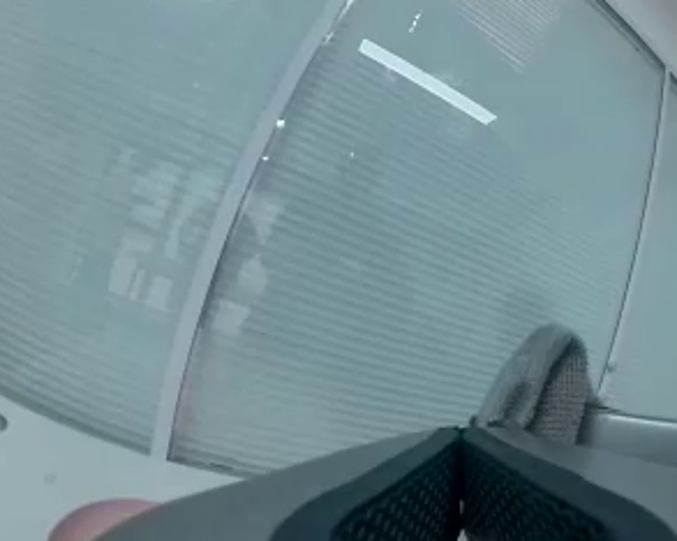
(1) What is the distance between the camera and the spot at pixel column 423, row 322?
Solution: ~27.6 inches.
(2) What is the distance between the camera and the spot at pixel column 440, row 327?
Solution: ~27.8 inches.
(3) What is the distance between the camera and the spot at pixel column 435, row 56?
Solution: ~26.6 inches.
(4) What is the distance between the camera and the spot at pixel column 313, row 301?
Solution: ~26.5 inches.
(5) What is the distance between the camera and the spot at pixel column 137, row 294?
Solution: ~24.7 inches.
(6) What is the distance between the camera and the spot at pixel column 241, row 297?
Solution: ~25.8 inches.
